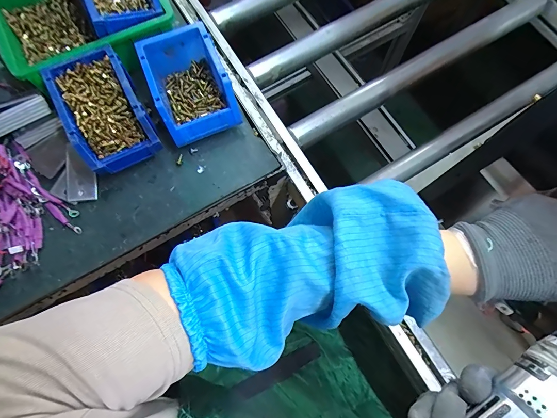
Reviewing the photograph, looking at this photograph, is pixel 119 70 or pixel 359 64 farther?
pixel 359 64

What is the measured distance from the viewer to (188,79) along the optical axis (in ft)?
1.631

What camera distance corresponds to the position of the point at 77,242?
1.423 feet

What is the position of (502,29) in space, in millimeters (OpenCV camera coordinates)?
(431, -346, 577)

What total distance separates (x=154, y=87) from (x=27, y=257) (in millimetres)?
295

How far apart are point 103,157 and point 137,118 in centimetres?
7.4

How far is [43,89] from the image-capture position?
437 mm

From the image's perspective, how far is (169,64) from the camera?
488 millimetres

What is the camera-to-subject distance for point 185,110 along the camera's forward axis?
47.2 cm

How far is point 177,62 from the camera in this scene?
49.6 cm

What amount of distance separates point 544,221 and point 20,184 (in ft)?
2.010

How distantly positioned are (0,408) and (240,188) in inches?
13.52

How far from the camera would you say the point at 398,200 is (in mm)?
239

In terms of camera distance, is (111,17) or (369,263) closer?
(369,263)

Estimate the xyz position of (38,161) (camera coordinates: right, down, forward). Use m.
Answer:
(-0.361, -0.071, 0.451)

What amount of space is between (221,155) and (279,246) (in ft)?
0.895

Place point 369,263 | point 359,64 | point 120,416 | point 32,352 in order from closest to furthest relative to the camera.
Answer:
point 32,352 → point 120,416 → point 369,263 → point 359,64

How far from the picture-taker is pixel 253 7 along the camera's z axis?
2.044 ft

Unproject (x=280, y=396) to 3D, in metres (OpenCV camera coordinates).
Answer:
(0.003, 0.269, 0.431)

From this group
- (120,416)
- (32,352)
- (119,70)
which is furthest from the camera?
(119,70)

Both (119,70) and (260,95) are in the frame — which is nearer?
(119,70)

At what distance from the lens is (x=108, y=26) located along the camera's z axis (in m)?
0.451

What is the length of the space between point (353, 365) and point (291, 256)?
419 mm
